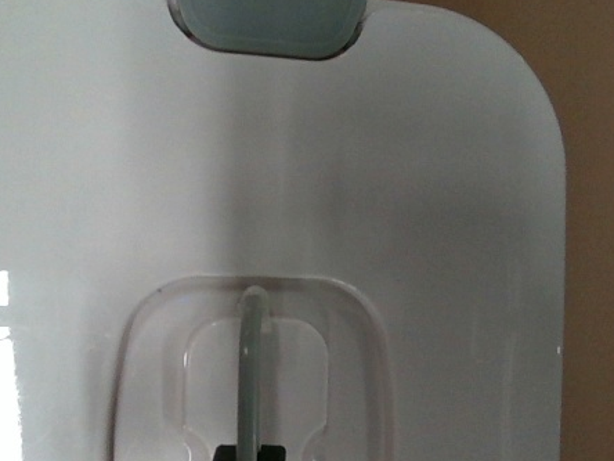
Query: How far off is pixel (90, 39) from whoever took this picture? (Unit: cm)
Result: about 21.5 centimetres
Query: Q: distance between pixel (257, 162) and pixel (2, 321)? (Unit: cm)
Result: about 11.9 centimetres
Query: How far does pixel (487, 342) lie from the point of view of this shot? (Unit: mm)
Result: about 243 millimetres
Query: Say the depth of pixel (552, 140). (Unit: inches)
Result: about 10.0 inches
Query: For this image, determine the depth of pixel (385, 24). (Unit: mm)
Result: about 244 millimetres
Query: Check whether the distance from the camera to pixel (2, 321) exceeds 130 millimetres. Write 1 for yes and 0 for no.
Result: 1
